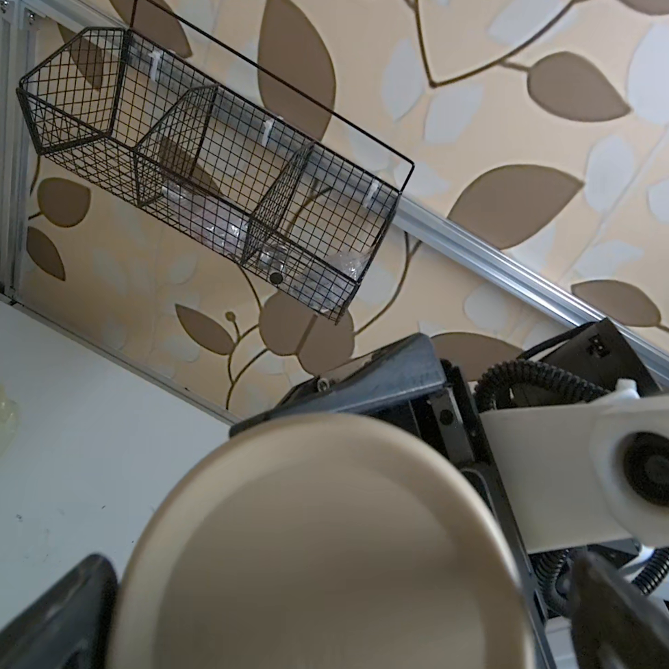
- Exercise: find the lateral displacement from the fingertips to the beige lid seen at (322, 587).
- left by 0.4 cm
